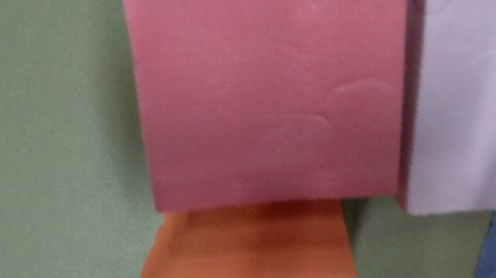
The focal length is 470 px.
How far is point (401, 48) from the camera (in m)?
0.102
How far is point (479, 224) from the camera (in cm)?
19.4
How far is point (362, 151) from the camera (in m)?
0.110
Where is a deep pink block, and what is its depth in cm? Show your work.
Location: (269, 45)
Opposite edges: (136, 81), (402, 67)
Span in the image = √((402 - 136)² + (81 - 67)²) = 266 px
True span ≈ 5.8 cm
Distance = focal length × true span / span in the image = 470 × 5.8 / 266 = 10.2 cm
